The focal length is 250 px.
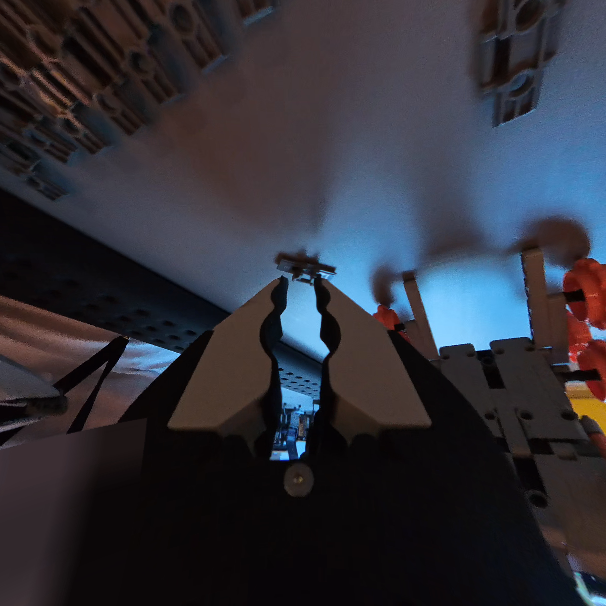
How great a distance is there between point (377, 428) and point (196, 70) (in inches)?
4.66

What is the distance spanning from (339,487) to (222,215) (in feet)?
0.411

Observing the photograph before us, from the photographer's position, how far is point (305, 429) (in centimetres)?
486.6

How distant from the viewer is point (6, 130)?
0.091 metres

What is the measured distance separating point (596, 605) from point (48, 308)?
341mm

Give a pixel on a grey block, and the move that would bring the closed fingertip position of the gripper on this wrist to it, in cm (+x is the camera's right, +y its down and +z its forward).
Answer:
[514,59], offset (5.9, -5.3, -8.4)

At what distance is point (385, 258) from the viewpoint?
6.09 inches

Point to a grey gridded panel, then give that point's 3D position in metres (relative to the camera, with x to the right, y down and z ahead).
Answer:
(82, 65), at (-0.066, -0.071, 0.076)

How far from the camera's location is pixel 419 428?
0.208ft

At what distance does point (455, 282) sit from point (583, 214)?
0.065 meters

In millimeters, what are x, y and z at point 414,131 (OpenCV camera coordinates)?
(41, -62, 92)

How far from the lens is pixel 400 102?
0.085 m

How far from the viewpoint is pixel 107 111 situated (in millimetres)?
85

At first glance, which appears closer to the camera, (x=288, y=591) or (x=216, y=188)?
(x=288, y=591)

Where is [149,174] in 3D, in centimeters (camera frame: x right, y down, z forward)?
(-6.8, -5.7, 11.3)

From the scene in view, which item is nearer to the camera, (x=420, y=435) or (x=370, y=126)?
(x=420, y=435)

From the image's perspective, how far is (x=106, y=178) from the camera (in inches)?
4.54

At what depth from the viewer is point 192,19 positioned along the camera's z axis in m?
0.066
